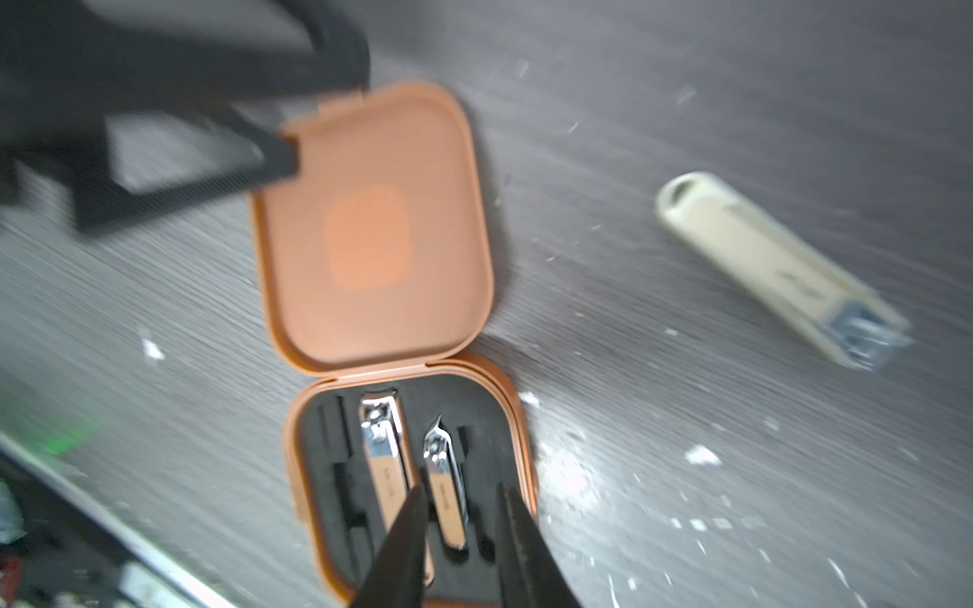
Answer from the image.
From the camera's view, is it false that the cream-handled loose clipper at (778, 274) is to the left of the gripper?
yes
In a mirrored copy of the camera image, which side of the cream-handled loose clipper at (778, 274) would the smaller clipper at (446, 483) appear on: left or right?
right
If this photo were flipped upside down, would the cream-handled loose clipper at (778, 274) appear below the smaller clipper at (446, 483)?
yes
